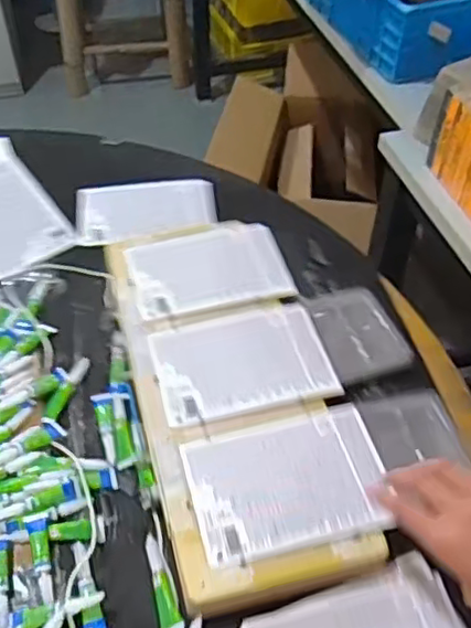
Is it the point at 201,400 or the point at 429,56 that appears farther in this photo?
the point at 429,56

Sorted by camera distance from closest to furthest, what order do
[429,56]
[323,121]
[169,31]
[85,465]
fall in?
[85,465], [429,56], [323,121], [169,31]

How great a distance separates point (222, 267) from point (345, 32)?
0.635 meters

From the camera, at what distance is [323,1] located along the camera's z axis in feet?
4.039

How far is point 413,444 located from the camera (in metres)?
0.661

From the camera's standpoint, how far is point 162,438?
0.620 m

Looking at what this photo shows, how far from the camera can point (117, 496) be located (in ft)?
2.027

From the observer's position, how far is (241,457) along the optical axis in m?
0.605

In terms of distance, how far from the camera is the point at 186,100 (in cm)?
252.6

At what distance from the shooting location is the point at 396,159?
0.969 meters

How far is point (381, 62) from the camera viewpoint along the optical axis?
3.708 ft

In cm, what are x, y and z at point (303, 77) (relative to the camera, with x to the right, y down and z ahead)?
(17.1, -59.2, 173.2)

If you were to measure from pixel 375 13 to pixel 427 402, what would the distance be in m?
0.700

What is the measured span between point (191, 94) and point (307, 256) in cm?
186.5

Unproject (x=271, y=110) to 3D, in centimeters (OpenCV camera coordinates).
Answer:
(8.8, -49.4, 167.6)

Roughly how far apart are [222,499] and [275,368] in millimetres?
149

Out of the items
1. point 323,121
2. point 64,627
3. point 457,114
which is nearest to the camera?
point 64,627

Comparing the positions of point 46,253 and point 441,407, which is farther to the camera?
point 46,253

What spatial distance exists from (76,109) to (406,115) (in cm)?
168.8

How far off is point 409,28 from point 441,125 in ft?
0.723

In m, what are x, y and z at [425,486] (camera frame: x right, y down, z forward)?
(0.130, 0.118, 0.476)

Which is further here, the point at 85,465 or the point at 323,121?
the point at 323,121

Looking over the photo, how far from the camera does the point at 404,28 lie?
103.1 cm
